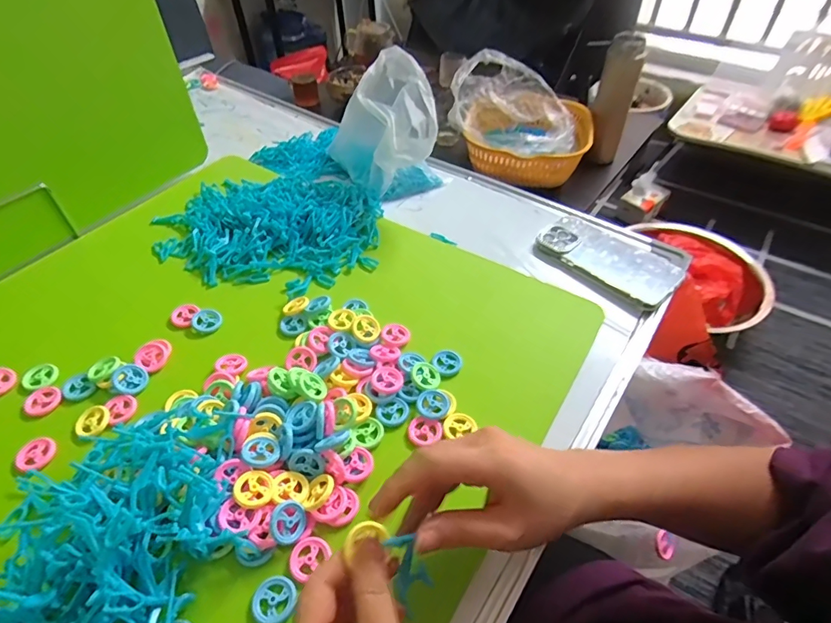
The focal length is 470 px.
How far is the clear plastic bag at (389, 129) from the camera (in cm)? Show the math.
Edge pixels: (419, 64), (354, 182)
Real size ~ 18.0 cm
Size in pixels = sqrt((419 - 354)**2 + (182 - 64)**2) = 135 px
Depth = focal length * real size / size in pixels = 470 * 18.0 / 135 = 62.7 cm
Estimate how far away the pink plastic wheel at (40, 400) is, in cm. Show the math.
Edge pixels: (24, 413), (60, 390)
Real size ~ 4.0 cm
Size in pixels = sqrt((60 - 24)**2 + (413 - 390)**2) = 43 px
Depth = focal length * real size / size in pixels = 470 * 4.0 / 43 = 43.7 cm
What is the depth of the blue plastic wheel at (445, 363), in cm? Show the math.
Edge pixels: (438, 351), (457, 374)
Real size ~ 3.0 cm
Size in pixels = sqrt((457 - 438)**2 + (374 - 351)**2) = 30 px
Depth = focal length * real size / size in pixels = 470 * 3.0 / 30 = 47.0 cm
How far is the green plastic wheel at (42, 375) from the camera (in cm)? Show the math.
Edge pixels: (20, 382), (59, 370)
Real size ~ 3.9 cm
Size in pixels = sqrt((59 - 20)**2 + (382 - 370)**2) = 41 px
Depth = focal length * real size / size in pixels = 470 * 3.9 / 41 = 44.7 cm
